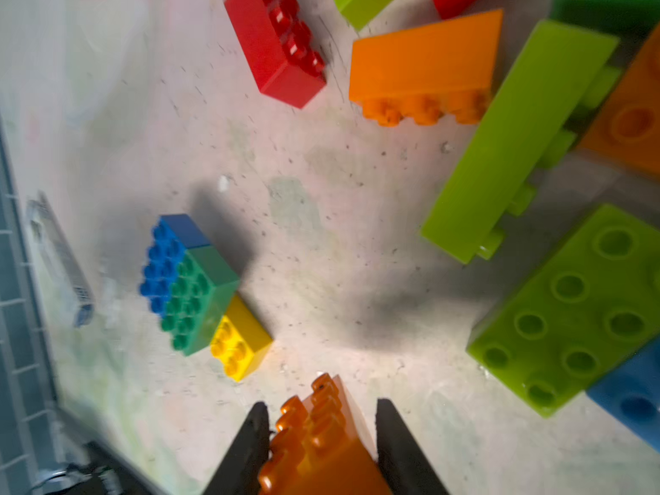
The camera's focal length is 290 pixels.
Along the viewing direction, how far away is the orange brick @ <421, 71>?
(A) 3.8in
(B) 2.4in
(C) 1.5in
(A) 3.8in
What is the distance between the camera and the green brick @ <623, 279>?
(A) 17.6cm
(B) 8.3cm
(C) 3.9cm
(B) 8.3cm
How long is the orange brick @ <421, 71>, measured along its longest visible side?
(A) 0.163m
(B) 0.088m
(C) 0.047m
(C) 0.047m
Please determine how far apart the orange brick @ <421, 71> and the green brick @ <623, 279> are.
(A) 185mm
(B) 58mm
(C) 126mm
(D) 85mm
(D) 85mm
